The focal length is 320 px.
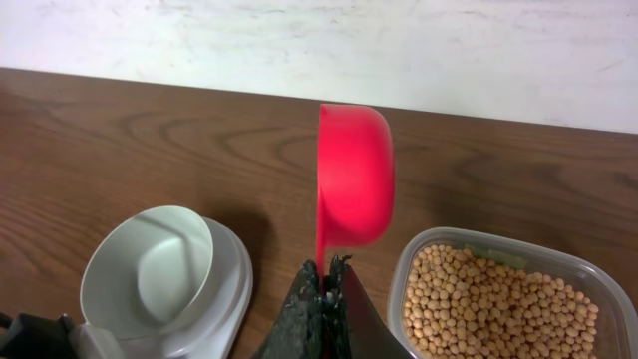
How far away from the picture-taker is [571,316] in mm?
241

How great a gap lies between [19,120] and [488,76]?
2.583ft

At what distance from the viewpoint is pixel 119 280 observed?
0.308 m

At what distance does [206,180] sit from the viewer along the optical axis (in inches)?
17.40

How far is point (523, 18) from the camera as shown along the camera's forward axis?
329mm

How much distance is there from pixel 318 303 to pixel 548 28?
0.394m

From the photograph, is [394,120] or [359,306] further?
[394,120]

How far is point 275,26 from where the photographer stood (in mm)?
425

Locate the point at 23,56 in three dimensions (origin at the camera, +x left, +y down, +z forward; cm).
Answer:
(61.0, -25.3, 66.9)

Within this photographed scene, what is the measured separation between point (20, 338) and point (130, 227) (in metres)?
0.141

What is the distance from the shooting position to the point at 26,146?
1.787 feet

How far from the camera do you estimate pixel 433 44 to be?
0.379 meters

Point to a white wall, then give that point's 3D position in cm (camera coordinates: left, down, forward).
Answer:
[298,40], at (2.3, -18.3, 43.1)

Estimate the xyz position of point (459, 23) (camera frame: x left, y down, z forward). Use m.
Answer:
(-0.157, -0.170, 0.352)

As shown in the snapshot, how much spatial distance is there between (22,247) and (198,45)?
14.39 inches

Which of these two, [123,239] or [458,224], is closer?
[123,239]

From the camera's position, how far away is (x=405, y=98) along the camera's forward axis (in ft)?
1.490

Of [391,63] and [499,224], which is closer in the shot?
[499,224]
